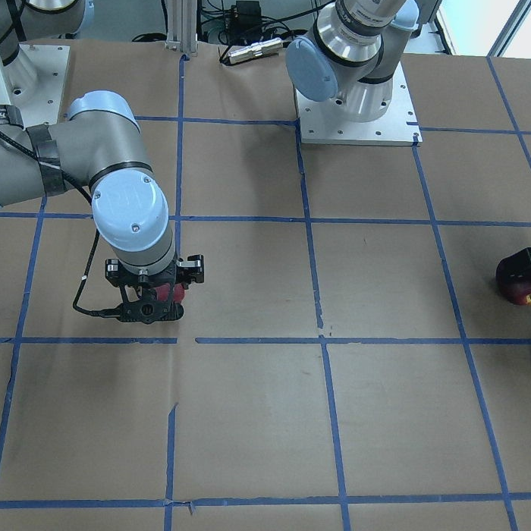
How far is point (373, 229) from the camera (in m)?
0.979
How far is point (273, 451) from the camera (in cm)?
77.3
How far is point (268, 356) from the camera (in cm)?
84.5
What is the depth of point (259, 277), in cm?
91.5
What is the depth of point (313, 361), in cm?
84.2
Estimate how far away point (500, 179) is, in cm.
105.0
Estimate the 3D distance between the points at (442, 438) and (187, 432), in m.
0.383
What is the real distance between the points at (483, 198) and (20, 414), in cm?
91.5
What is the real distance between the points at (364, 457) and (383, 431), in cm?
5.3
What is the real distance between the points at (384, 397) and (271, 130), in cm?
56.9
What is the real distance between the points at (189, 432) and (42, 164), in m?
0.439
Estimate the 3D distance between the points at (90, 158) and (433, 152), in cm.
77.3
